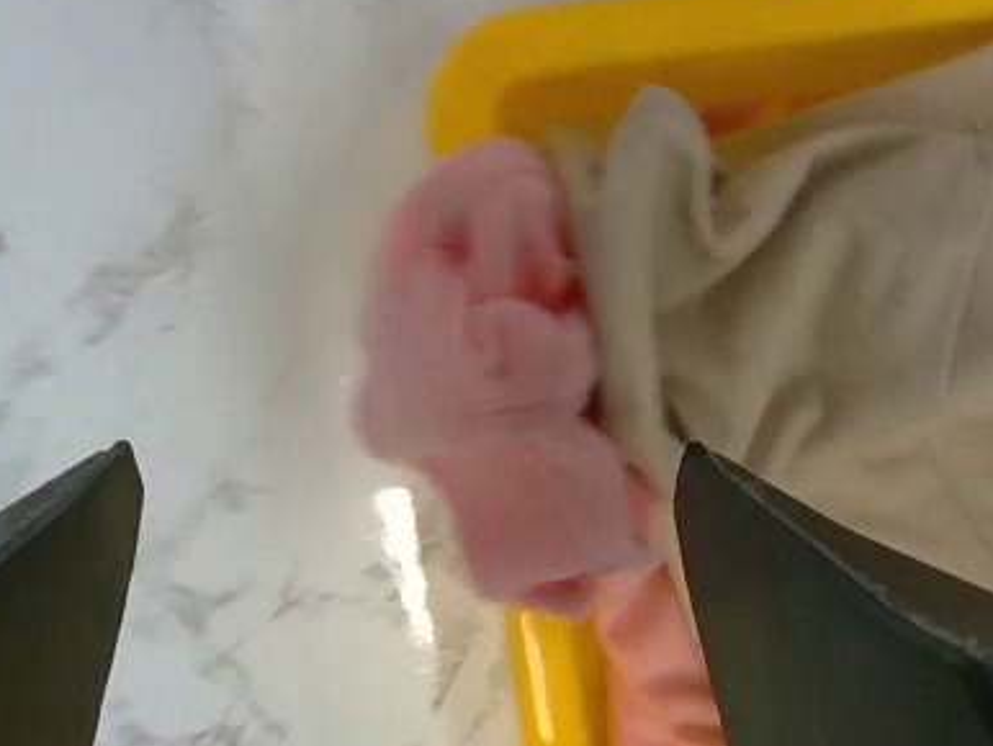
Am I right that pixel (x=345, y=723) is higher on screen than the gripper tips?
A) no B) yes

A

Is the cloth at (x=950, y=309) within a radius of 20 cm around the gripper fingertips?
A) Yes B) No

A

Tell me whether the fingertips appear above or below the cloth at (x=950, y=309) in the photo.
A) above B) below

B

